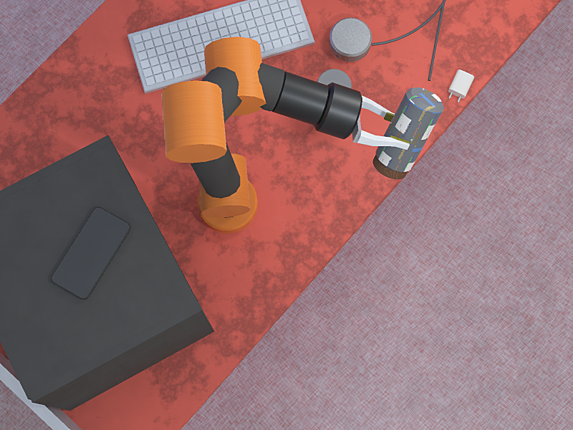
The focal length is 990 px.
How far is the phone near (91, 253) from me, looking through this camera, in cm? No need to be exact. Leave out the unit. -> 162
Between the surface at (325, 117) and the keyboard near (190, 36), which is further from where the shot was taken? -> keyboard near (190, 36)
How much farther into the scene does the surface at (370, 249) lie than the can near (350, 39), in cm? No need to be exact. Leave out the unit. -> 75
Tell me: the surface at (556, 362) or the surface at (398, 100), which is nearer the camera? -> surface at (398, 100)
